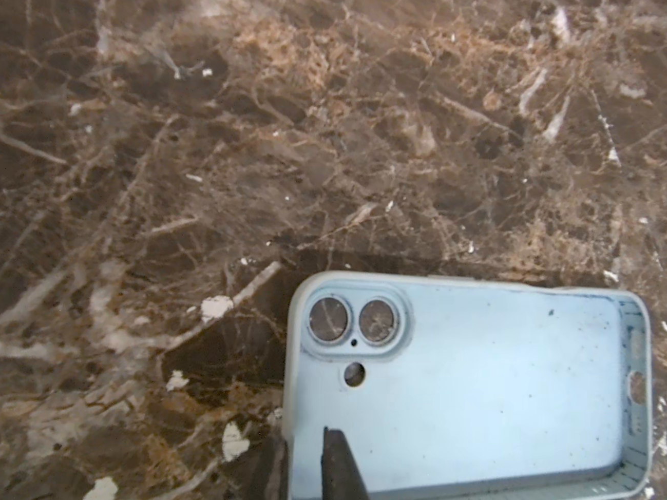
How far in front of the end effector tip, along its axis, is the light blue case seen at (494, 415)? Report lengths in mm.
28 mm
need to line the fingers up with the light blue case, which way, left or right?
Right
